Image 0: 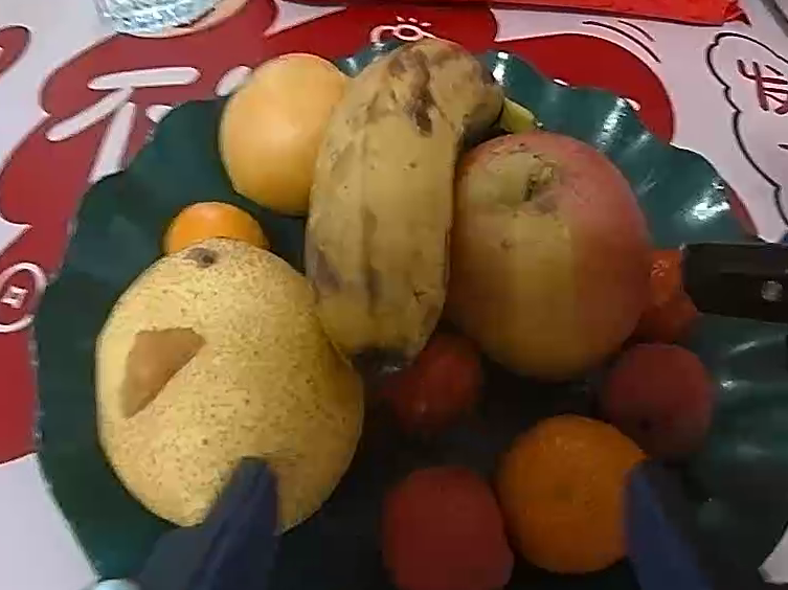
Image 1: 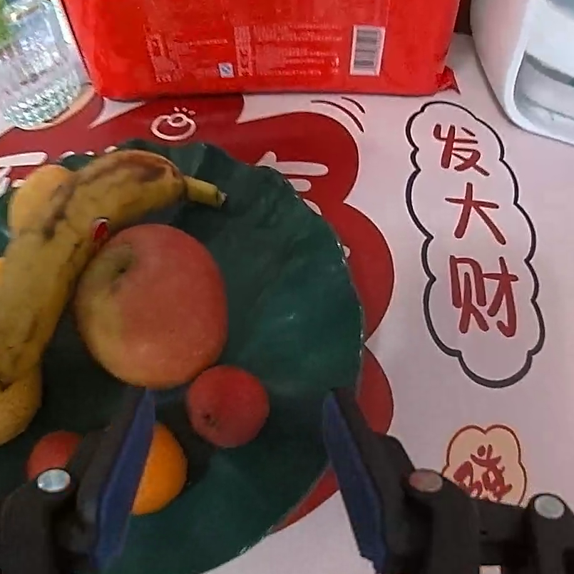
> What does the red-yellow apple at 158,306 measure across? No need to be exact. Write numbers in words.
Six centimetres.
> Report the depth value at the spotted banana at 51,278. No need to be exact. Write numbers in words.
Sixteen centimetres.
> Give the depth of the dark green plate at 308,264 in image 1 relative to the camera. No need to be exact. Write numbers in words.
Twenty-one centimetres.
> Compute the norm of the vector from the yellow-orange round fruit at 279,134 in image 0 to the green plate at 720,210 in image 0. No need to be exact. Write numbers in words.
Fifteen centimetres.
